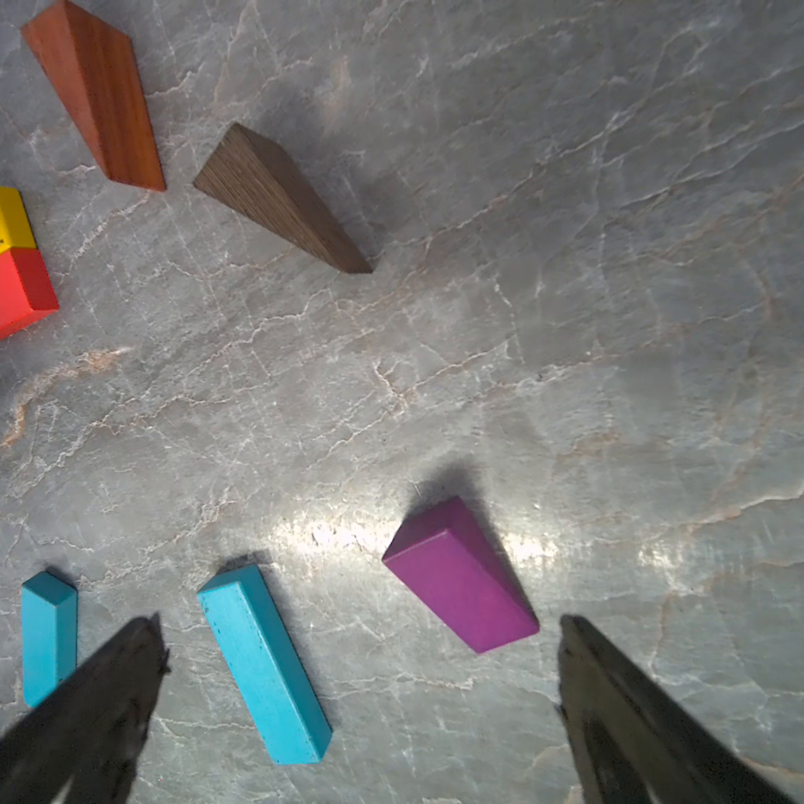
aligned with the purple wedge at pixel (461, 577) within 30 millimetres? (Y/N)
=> N
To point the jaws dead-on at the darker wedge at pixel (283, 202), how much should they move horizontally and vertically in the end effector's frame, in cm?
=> 2.3 centimetres left, then 7.4 centimetres up
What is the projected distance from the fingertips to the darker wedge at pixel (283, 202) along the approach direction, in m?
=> Around 0.096 metres
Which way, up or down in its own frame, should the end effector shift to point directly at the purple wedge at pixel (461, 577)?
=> Down
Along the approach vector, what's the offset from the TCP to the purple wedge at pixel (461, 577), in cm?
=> Around 5.6 centimetres
